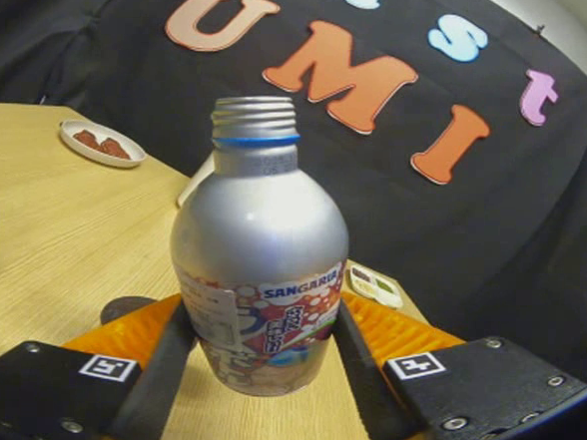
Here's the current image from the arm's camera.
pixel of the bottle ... column 260, row 259
